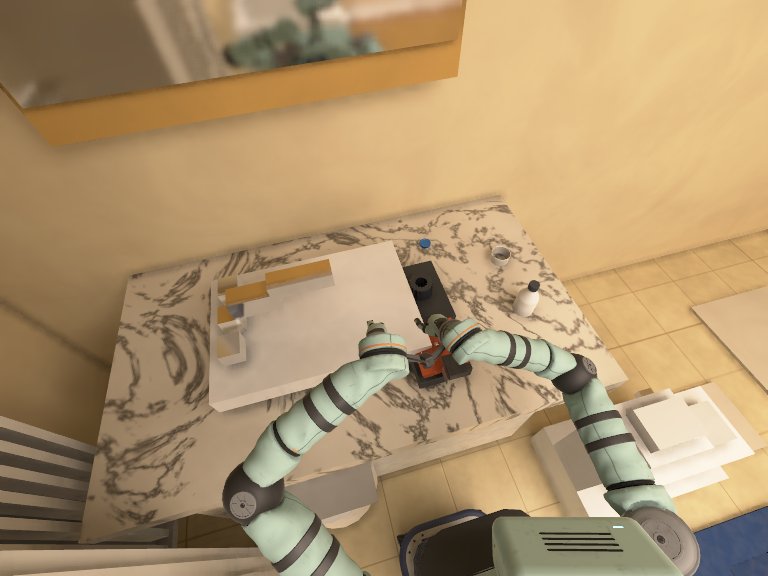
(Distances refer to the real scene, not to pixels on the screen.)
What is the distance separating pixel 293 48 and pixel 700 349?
2501mm

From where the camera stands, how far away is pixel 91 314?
4.848 ft

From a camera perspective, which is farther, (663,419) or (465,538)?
(663,419)

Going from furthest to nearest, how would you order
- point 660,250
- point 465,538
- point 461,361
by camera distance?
point 660,250
point 465,538
point 461,361

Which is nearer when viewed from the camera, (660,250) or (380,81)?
(380,81)

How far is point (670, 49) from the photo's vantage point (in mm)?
1214

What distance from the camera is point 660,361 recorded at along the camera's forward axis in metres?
2.005

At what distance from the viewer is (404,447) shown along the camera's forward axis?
0.991m

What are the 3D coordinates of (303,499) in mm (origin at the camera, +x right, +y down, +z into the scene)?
(-276, 726, 1238)

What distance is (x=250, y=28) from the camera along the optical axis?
0.773 metres

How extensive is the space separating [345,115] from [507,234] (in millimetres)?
750

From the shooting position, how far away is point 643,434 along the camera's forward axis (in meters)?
0.917

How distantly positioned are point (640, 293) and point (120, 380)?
2703 mm

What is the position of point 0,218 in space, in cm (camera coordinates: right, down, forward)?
(-114.1, -20.7, 107.3)

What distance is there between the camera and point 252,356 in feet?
3.419

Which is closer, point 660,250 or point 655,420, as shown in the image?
point 655,420

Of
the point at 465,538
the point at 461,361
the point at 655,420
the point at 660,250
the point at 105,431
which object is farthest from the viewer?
the point at 660,250

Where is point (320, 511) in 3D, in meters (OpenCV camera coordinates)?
(-0.214, 0.753, 1.215)

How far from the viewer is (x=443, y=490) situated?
168.2cm

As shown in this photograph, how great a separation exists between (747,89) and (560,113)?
851 millimetres

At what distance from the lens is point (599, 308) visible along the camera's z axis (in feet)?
7.274

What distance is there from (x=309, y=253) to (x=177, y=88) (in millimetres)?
676

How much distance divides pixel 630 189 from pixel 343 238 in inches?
56.46
